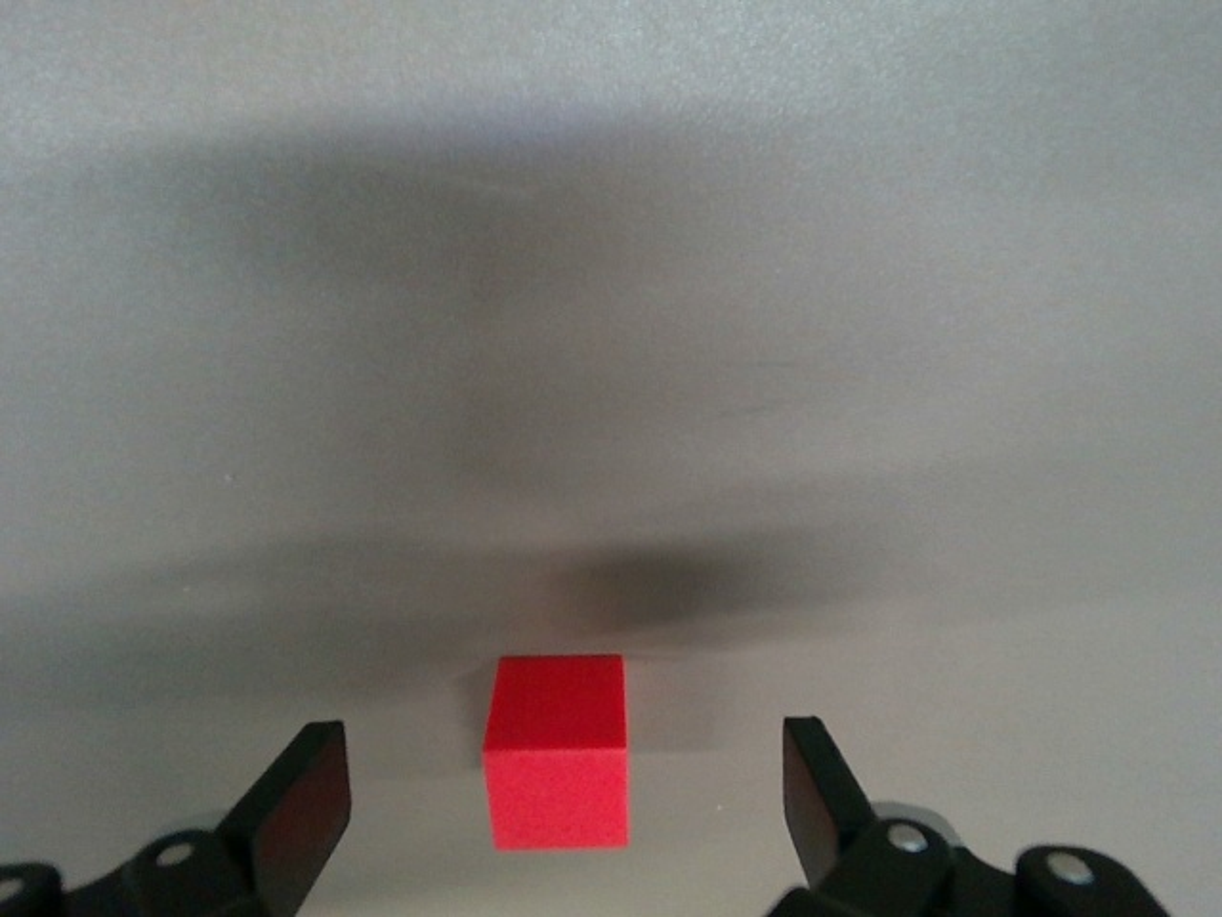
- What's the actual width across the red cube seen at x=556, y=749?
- Roughly 1.4 inches
